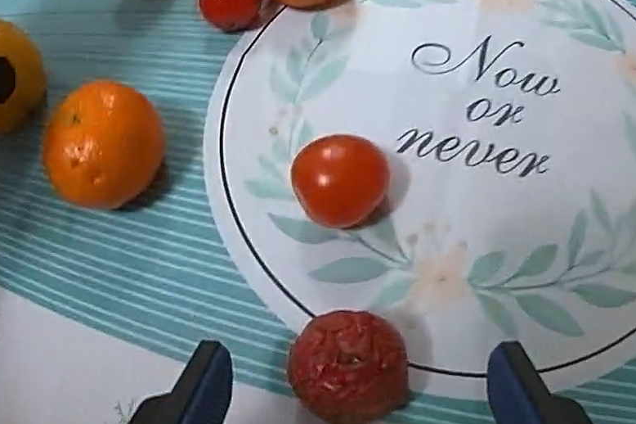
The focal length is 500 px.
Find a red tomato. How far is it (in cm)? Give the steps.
Position in the image: (342, 179)
Endpoints: (290, 182), (390, 182)
Apparent size = 390 - 290 = 100 px
Actual size ≈ 2.9 cm
Distance = focal length × actual size / apparent size = 500 × 2.9 / 100 = 14.5 cm
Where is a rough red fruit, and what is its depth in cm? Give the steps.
Position in the image: (346, 366)
Endpoints: (287, 368), (409, 368)
Apparent size = 409 - 287 = 122 px
Actual size ≈ 3.1 cm
Distance = focal length × actual size / apparent size = 500 × 3.1 / 122 = 12.7 cm
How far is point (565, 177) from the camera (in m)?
0.161
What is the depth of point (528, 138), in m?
0.168
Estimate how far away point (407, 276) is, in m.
0.151
